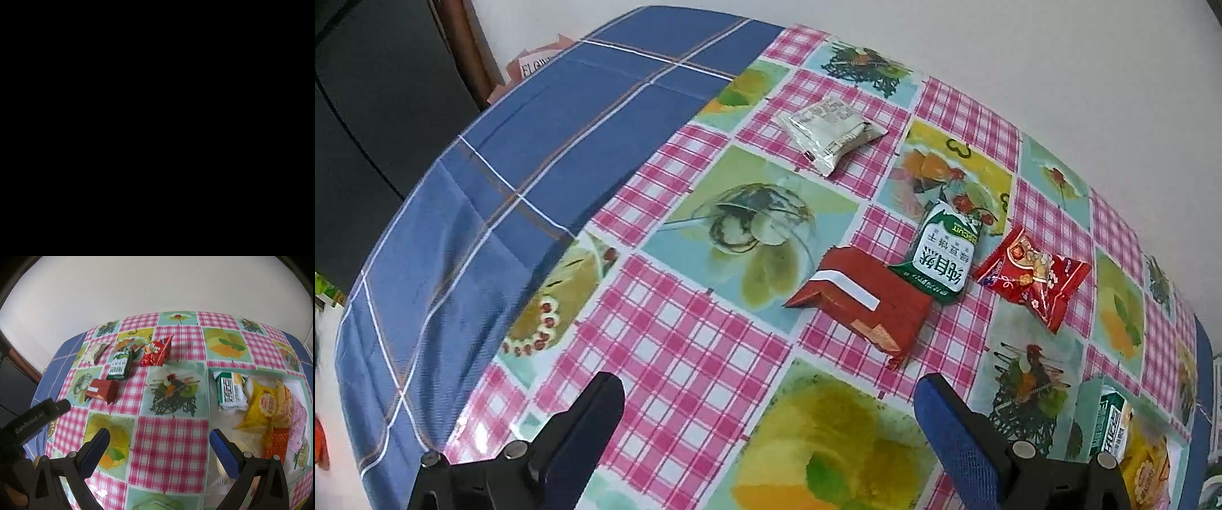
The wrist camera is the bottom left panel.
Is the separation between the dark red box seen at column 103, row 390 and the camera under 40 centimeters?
Yes.
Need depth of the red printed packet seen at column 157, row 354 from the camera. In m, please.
Around 0.217 meters.
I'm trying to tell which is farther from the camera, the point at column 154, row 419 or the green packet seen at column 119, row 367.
The green packet seen at column 119, row 367.
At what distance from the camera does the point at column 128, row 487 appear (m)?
Around 0.152 meters.
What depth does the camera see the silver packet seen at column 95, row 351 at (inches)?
Around 11.6 inches.
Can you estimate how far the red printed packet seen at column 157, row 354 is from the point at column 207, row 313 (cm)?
Around 25.7 centimeters.
